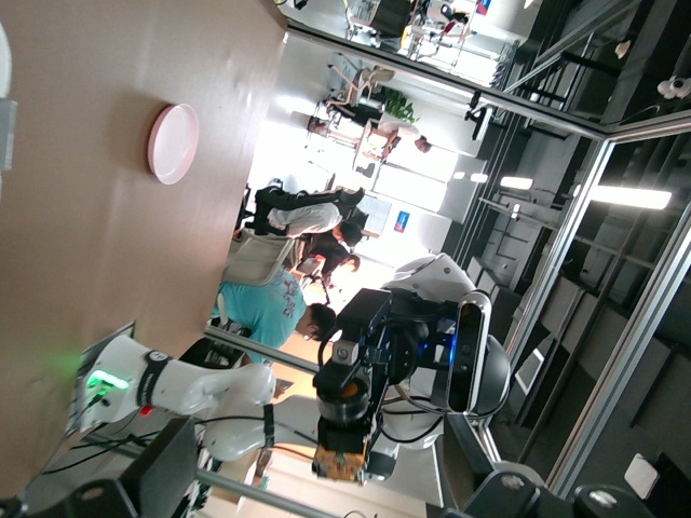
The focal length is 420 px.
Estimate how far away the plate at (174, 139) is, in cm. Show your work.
Actual size: about 18.2 cm
Edges: (163, 182), (182, 104)
Size in pixels = sqrt((182 - 163)^2 + (182 - 104)^2) = 80 px
Depth = focal length * actual size / size in pixels = 420 * 18.2 / 80 = 95.5 cm
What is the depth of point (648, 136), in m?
1.209
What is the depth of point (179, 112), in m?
0.932
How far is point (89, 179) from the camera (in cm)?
73.5
